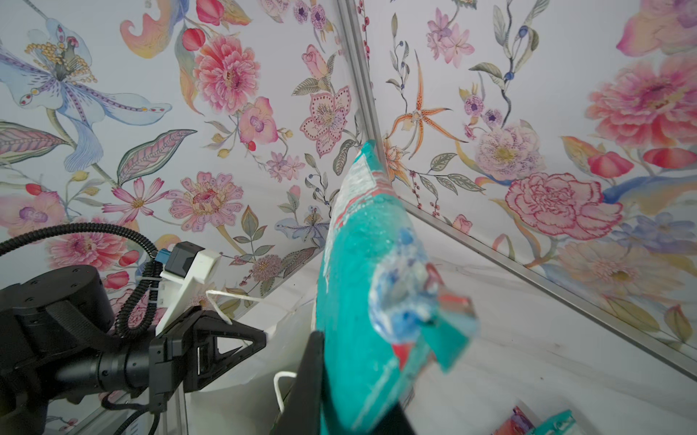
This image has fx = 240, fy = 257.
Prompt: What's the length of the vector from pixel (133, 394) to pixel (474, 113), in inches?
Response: 24.6 in

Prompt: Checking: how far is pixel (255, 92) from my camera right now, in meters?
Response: 0.525 m

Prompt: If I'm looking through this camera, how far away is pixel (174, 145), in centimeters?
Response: 48.2 cm

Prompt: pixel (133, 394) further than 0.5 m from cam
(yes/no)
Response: no

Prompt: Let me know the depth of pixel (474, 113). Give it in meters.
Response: 0.464 m

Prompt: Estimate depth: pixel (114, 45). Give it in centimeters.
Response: 38.7 cm

